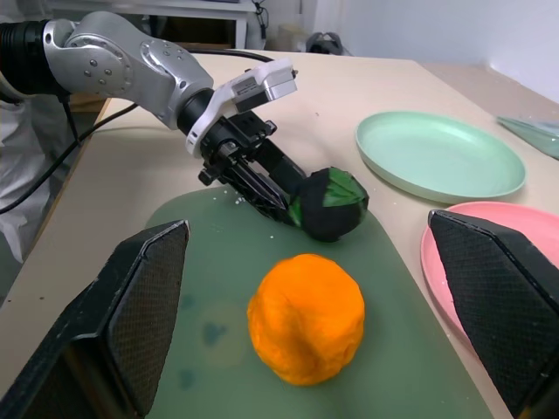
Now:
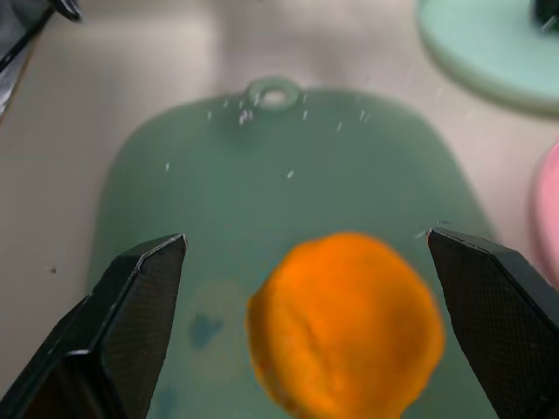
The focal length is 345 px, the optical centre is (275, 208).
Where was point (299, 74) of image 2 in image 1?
hidden
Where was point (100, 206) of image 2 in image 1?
hidden
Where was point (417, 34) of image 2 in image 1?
[357, 153]
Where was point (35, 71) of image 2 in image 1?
[82, 167]
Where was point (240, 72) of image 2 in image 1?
hidden
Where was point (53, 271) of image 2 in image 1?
hidden
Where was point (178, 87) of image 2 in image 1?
[190, 181]
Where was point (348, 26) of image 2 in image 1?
[310, 147]
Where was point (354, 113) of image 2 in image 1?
hidden
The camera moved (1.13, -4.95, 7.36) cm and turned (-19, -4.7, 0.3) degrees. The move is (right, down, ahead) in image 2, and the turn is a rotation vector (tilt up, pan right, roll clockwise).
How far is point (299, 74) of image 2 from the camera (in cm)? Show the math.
Same point in image 1: hidden, so can't triangulate
Estimated depth ~ 24.9 cm
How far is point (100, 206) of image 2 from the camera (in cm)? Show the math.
Same point in image 1: hidden, so can't triangulate
Estimated depth ~ 19.3 cm
